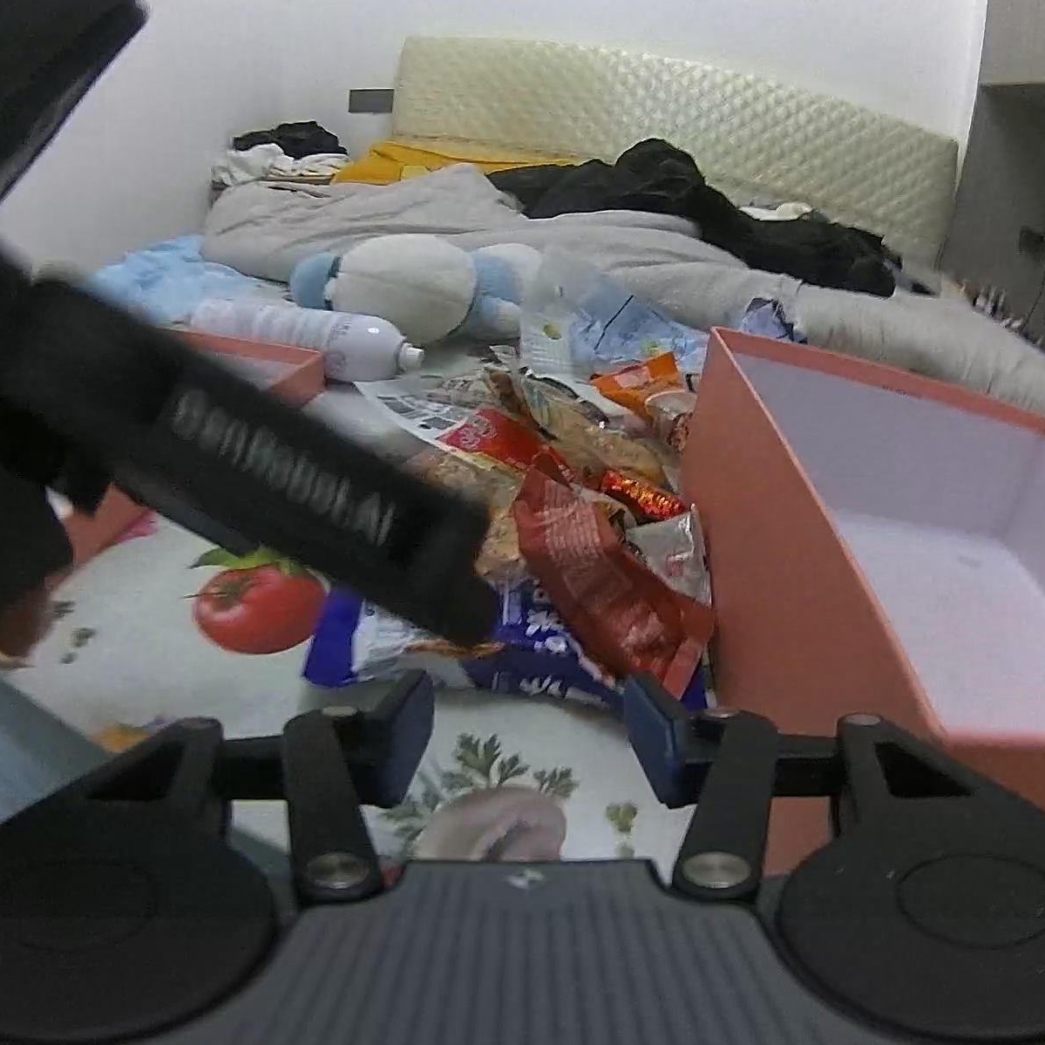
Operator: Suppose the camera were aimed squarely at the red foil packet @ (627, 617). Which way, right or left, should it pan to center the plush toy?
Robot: Left
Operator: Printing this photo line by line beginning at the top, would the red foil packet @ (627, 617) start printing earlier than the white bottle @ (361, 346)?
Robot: No
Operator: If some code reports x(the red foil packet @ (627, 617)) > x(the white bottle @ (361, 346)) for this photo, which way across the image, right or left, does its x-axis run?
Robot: Right
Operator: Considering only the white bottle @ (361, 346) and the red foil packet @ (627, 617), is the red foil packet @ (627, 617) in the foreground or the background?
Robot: The foreground
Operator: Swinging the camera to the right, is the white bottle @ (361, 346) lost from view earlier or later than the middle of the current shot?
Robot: Earlier
